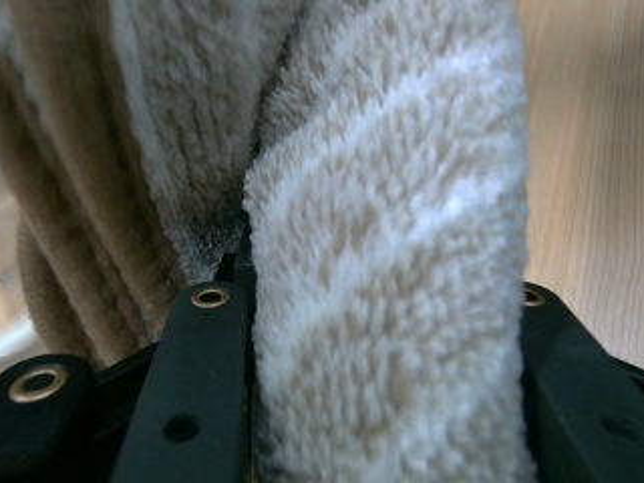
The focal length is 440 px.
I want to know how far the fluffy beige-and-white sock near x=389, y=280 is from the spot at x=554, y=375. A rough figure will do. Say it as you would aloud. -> Three centimetres
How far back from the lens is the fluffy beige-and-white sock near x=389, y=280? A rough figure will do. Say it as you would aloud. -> Six centimetres
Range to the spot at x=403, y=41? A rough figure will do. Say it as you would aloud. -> Seven centimetres
